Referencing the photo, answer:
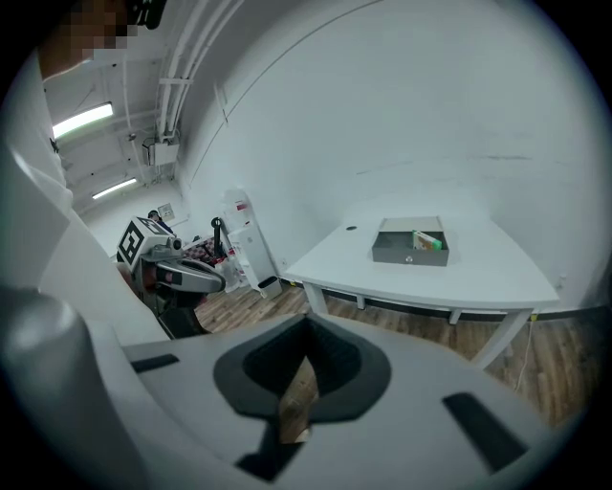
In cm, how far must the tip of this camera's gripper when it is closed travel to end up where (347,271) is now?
38.3

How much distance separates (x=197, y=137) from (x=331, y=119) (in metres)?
2.262

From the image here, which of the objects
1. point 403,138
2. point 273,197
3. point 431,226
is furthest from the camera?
point 273,197

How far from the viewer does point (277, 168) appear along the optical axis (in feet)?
3.565

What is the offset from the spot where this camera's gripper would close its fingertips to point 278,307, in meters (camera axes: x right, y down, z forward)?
(-0.284, 0.629, 1.306)

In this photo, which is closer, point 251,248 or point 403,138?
point 403,138

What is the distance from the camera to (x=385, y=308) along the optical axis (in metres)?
1.030

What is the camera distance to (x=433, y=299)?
0.829 feet

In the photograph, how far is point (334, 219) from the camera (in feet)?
3.304

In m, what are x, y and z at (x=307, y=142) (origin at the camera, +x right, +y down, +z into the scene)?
(0.006, -0.672, 0.851)

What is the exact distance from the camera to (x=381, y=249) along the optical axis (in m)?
0.431

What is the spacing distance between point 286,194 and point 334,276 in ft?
2.964

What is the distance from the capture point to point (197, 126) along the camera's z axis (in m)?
1.512

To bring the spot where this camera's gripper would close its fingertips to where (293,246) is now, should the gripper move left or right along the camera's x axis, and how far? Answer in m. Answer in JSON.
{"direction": "left", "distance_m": 0.125}

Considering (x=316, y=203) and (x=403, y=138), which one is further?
(x=316, y=203)

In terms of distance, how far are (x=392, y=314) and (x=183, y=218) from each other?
523.6 centimetres

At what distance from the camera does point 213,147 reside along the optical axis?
147.3 centimetres

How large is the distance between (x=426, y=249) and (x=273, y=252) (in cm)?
147.5

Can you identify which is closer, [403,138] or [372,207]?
[403,138]

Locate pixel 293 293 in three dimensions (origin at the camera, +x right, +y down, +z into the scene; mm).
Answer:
(-152, 574, 1564)

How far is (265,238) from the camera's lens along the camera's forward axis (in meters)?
1.614

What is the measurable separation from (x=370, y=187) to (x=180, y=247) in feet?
2.898

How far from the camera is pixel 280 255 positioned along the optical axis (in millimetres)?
1574

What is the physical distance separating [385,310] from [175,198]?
5417 mm

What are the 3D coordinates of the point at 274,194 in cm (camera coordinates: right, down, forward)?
(-28.2, -42.4, 122.9)

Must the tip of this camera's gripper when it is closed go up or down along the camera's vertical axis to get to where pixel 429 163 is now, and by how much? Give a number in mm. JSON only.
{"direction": "up", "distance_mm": 444}

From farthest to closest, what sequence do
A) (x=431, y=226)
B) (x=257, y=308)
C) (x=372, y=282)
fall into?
1. (x=257, y=308)
2. (x=431, y=226)
3. (x=372, y=282)
